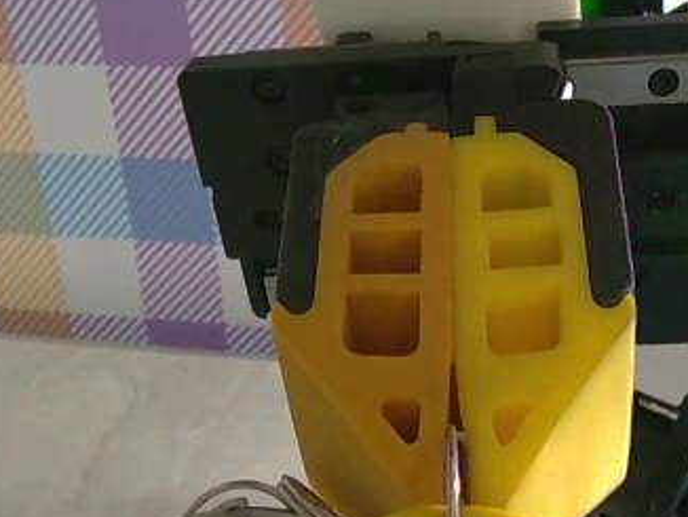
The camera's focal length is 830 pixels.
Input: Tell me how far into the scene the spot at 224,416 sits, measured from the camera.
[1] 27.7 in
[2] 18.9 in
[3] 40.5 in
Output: 1
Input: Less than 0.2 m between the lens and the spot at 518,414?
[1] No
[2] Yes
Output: 2
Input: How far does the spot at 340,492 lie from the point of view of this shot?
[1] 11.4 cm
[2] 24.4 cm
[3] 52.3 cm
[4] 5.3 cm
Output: 1
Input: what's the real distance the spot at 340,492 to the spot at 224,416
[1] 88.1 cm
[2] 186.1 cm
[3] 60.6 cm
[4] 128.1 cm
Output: 3
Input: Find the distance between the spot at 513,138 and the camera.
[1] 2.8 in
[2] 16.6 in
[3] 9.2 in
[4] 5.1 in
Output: 4
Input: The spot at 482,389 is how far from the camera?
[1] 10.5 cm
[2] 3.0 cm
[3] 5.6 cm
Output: 1
